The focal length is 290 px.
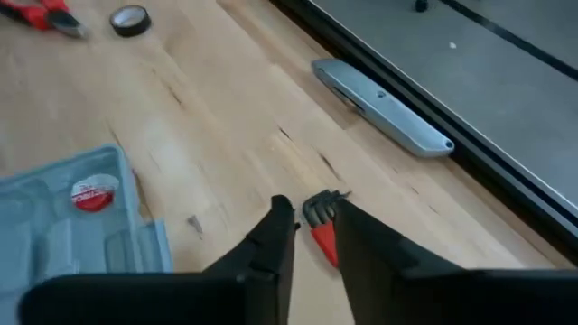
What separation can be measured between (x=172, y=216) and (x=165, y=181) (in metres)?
0.033

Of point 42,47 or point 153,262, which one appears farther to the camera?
point 42,47

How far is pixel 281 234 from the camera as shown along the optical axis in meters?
0.075

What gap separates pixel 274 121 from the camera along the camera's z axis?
27.1cm

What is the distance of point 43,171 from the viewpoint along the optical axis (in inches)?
9.25

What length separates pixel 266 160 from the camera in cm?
25.0

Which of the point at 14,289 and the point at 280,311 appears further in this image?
the point at 14,289

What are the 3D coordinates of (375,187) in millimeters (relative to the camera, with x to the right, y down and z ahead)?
(69, 20, 235)

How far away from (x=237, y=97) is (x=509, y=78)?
3.892ft

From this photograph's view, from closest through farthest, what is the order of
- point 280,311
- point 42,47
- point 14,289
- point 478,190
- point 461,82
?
point 280,311, point 14,289, point 478,190, point 42,47, point 461,82

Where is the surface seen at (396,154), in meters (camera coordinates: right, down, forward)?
(0.092, -0.006, 0.249)

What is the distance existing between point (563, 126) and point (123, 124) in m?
1.265

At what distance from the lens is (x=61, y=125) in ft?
0.904

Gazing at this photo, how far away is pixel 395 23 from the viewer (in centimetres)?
123.7

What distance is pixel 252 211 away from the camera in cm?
22.7

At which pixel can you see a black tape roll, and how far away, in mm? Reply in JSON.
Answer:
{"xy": [131, 21], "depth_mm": 337}

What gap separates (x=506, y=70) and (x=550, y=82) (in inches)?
6.10

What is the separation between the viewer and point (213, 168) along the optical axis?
0.248 metres
